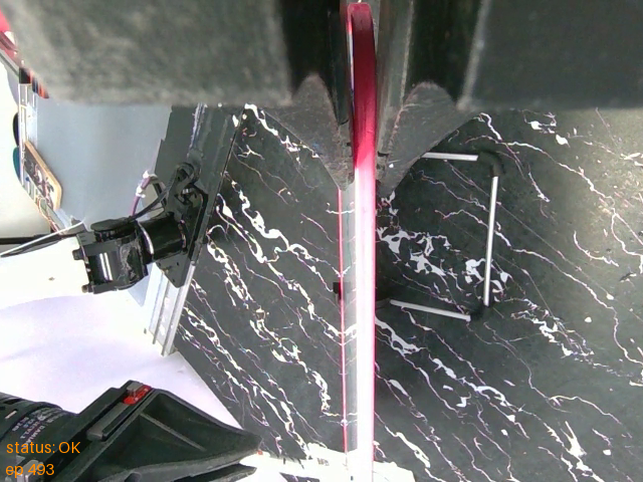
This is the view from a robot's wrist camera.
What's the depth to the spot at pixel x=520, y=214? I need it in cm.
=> 34.3 cm.
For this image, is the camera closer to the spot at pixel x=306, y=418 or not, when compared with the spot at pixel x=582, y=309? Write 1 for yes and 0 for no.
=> 0
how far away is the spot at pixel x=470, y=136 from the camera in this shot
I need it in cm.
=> 35.2 cm.
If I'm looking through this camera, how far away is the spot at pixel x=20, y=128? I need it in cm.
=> 97.8 cm.
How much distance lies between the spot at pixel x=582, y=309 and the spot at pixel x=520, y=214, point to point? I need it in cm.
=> 9.1 cm.
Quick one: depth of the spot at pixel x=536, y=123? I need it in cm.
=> 31.6 cm.
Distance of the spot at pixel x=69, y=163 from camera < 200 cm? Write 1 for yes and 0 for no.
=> 1
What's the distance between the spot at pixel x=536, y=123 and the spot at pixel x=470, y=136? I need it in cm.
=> 5.3 cm.
